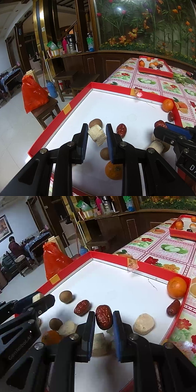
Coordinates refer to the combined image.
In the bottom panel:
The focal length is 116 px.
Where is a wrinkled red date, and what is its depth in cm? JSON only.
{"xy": [104, 317], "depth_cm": 11.3}
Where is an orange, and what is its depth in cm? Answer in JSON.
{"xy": [177, 287], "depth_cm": 14.5}
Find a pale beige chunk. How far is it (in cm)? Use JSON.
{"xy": [38, 297], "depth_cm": 15.0}
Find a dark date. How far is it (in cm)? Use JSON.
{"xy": [173, 308], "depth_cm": 13.5}
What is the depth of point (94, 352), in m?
0.118
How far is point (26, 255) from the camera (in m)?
2.904
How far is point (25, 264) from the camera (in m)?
3.064
